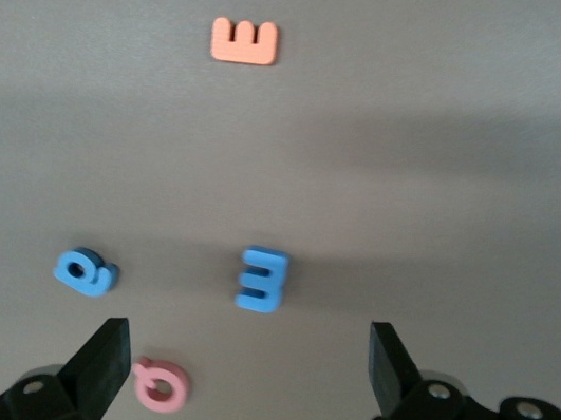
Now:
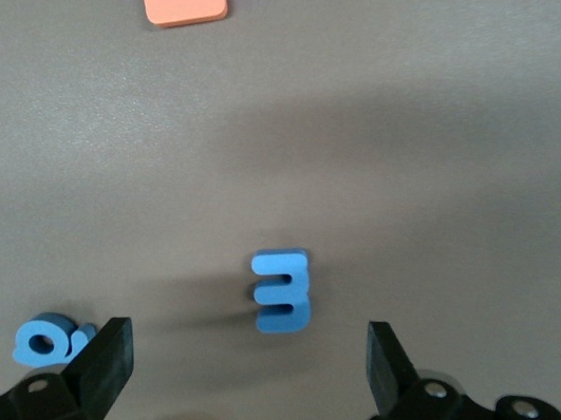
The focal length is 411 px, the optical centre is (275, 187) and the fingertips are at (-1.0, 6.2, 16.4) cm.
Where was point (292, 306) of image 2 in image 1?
[266, 294]
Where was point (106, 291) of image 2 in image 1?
[130, 244]
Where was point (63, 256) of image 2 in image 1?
[106, 210]
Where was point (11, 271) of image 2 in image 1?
[65, 211]
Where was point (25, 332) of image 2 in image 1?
[66, 258]
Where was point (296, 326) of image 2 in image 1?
[266, 308]
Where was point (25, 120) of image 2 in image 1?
[102, 105]
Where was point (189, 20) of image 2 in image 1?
[243, 62]
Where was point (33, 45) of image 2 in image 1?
[117, 55]
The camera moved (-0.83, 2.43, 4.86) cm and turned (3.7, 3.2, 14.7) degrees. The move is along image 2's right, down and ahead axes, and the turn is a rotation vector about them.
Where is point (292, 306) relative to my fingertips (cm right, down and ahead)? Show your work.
In image 1: (266, 294)
Lens distortion: small
Without the rotation = (266, 294) rotated by (-3.7, -3.2, -14.7) degrees = (274, 324)
Disparity in x = 274 - 292 = -18 px
Pixels from centre = 274 - 275 = -1 px
Depth = (focal length * move right - pixels from centre * move ahead) / disparity = (411 * (-0.83) - (-1) * 4.86) / (-18) = (-341.13 - (-4.86)) / (-18) = -336.27 / (-18) = 18.7 cm
Right of the camera = (x - centre x) * depth / focal length = (292 - 275) * 18.7 / 411 = 0.8 cm
Down from the camera = (y - centre y) * depth / focal length = (306 - 187) * 18.7 / 411 = 5.4 cm
Offset = (right, down, depth) - fingertips = (0.8, 5.4, 18.7) - (-1.0, 6.2, 16.4) = (1.8, -0.8, 2.3) cm
Would closing now pinch that exact spot? no
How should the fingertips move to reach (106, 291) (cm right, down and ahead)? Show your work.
In image 1: (130, 244)
Lens distortion: small
Without the rotation = (130, 244) rotated by (-3.7, -3.2, -14.7) degrees = (125, 312)
Disparity in y = 312 - 291 = 21 px
Pixels from centre = 312 - 187 = 125 px
Depth = (focal length * move down - pixels from centre * move ahead) / disparity = (411 * 2.43 - 125 * 4.86) / 21 = (998.73 - 607.5) / 21 = 391.23 / 21 = 18.6 cm
Right of the camera = (x - centre x) * depth / focal length = (106 - 275) * 18.6 / 411 = -7.6 cm
Down from the camera = (y - centre y) * depth / focal length = (291 - 187) * 18.6 / 411 = 4.7 cm
Offset = (right, down, depth) - fingertips = (-7.6, 4.7, 18.6) - (-1.0, 6.2, 16.4) = (-6.6, -1.5, 2.2) cm
Would closing now pinch that exact spot? no
